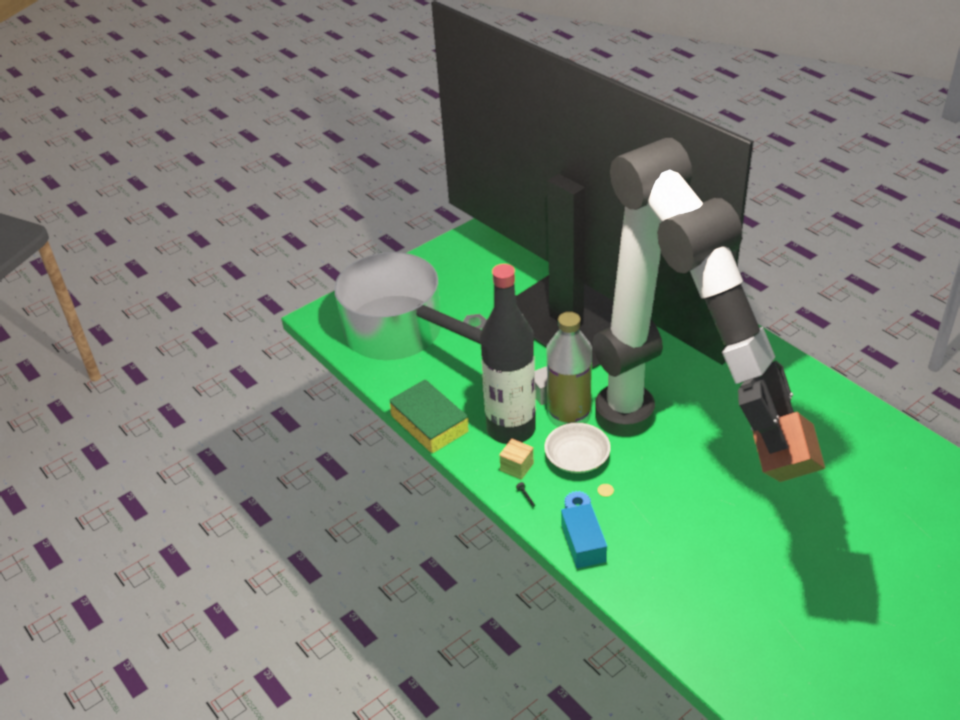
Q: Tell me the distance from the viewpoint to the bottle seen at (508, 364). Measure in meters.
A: 1.56
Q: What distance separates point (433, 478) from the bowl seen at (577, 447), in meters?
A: 0.93
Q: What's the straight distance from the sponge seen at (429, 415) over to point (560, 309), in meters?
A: 0.31
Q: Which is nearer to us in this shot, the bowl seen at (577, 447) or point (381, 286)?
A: bowl seen at (577, 447)
